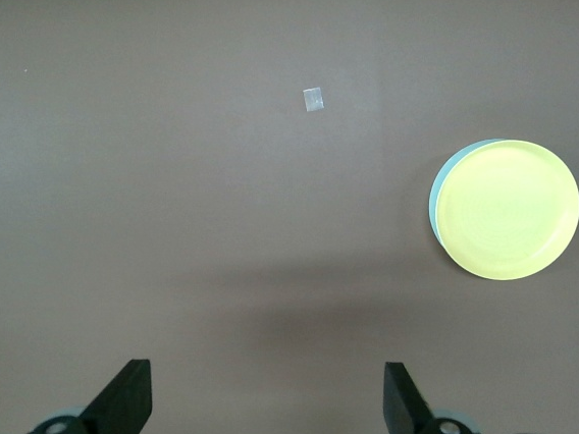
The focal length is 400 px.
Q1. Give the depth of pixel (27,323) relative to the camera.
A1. 61.6 cm

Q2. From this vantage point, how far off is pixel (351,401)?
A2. 58.8 cm

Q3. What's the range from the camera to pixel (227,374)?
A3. 60.0 cm

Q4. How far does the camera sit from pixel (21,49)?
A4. 56.1 cm

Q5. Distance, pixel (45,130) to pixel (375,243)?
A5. 50.4 cm

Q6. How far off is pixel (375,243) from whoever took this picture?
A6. 56.0 cm

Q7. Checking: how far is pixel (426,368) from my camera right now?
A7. 57.3 cm

